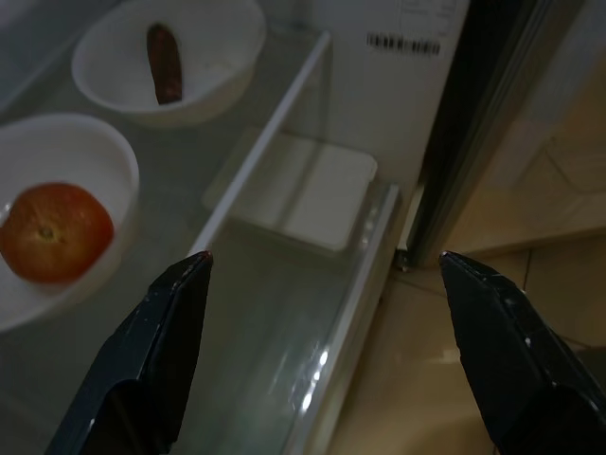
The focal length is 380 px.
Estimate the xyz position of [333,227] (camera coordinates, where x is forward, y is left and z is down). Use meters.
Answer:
(0.435, -0.035, -0.001)

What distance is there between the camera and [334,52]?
13.78 inches

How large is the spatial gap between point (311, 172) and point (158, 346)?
16.03 inches

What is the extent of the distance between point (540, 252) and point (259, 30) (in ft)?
2.684

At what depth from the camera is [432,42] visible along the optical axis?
12.11 inches

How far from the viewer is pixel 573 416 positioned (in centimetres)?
6.2

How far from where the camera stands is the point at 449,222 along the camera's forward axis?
0.595m

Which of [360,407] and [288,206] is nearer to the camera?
[288,206]

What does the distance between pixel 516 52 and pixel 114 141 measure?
0.320m

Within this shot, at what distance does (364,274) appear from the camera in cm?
45.4

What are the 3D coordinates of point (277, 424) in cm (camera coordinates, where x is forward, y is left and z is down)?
(42.9, 2.8, 22.3)

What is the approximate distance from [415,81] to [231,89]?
172 mm

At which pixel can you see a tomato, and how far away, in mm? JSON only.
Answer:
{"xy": [53, 232], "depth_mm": 195}

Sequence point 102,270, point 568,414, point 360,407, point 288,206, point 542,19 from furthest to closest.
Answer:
point 360,407
point 288,206
point 542,19
point 102,270
point 568,414

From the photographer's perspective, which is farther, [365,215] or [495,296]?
[365,215]

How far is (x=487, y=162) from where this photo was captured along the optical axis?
45.0 cm

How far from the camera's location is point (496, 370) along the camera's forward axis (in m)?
0.077

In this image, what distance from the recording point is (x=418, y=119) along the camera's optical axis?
388mm
